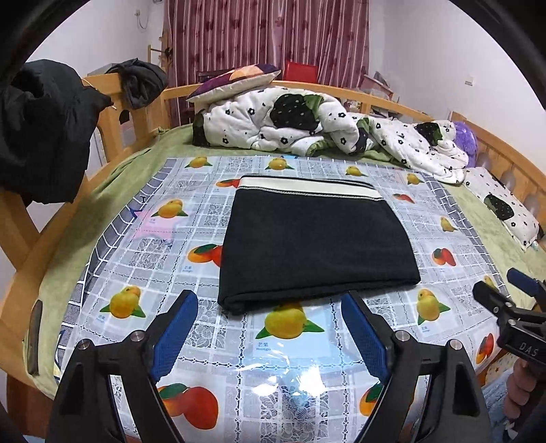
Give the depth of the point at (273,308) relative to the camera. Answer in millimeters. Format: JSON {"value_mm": 277}
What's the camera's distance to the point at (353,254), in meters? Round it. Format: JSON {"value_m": 0.31}
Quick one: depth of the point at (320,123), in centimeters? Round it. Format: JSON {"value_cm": 65}
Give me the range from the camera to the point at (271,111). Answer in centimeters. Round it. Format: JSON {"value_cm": 64}
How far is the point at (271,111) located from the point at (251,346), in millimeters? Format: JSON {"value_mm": 705}
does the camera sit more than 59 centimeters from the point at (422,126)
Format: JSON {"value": true}
